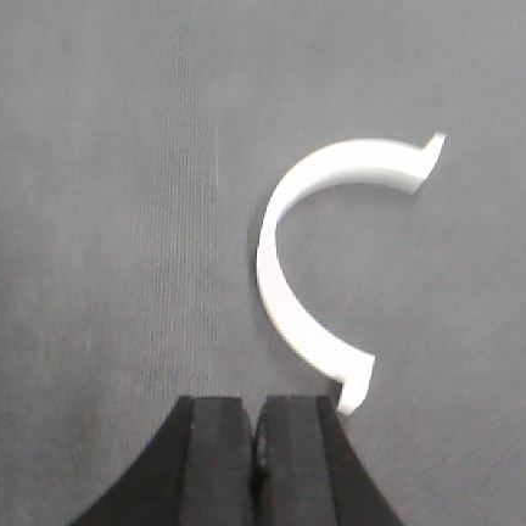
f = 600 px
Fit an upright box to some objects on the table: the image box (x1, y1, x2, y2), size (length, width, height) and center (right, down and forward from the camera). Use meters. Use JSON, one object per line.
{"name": "white curved plastic part", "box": [256, 134, 446, 415], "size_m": [0.207, 0.090, 0.029], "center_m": [0.045, -0.018, 0.378]}

